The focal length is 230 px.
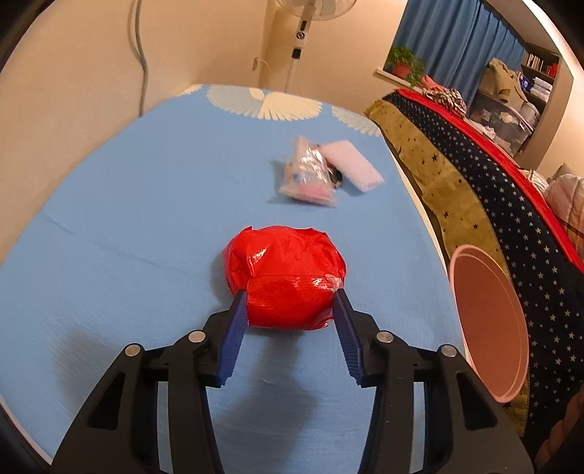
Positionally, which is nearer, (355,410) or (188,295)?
(355,410)

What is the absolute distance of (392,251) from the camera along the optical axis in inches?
8.21

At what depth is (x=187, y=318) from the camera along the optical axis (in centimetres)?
12.9

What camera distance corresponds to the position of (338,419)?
103mm

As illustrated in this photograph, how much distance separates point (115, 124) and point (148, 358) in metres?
0.360

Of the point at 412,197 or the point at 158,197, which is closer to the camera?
the point at 158,197

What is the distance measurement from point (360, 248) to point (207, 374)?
174 mm

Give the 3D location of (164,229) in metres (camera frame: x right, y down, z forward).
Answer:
(-0.108, -0.008, 0.168)

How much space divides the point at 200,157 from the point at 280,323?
0.218 metres

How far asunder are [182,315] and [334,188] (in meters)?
0.211

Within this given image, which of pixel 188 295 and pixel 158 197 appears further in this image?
pixel 158 197

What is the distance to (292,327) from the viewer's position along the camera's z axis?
12.2 centimetres

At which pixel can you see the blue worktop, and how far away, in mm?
[128,219], 163 mm

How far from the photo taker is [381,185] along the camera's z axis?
0.288 metres

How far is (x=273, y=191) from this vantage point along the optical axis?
0.231 meters

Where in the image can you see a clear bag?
(310, 175)

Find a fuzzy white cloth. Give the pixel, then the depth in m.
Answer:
[352, 164], 0.274 m

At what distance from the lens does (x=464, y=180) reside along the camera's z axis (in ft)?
1.375

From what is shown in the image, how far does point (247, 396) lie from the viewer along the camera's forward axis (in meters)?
0.105

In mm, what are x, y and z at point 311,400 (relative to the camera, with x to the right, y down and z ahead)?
(11, 99, 110)
